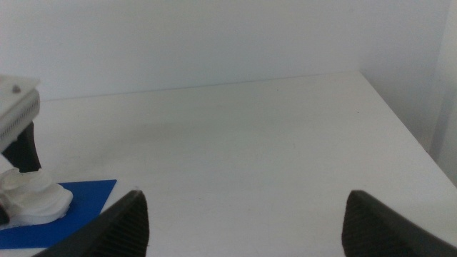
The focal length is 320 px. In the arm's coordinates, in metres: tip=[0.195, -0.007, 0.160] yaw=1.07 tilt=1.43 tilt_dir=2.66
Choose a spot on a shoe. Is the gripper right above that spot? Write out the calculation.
Shoe: pixel (28, 198)
Spot straight below the gripper: below the picture
Gap right in the picture: about -0.234 m
Gap up in the picture: about 0.177 m
Picture right, in the arm's axes = (cos(yaw), sin(yaw)) = (cos(1.07), sin(1.07)) = (0.480, 0.877)
Picture up, in the arm's axes = (-sin(yaw), cos(yaw)) = (-0.877, 0.480)
Move = gap right * picture right + gap up * picture up = -0.234 * (0.480, 0.877) + 0.177 * (-0.877, 0.480) = (-0.268, -0.120) m
Target = tip + move = (0.195, -0.007) + (-0.268, -0.120) = (-0.073, -0.127) m
Distance to move = sqrt((-0.268)^2 + (-0.120)^2) = 0.294 m
Lined up (within 0.02 m)? 0.294 >= 0.02, so no
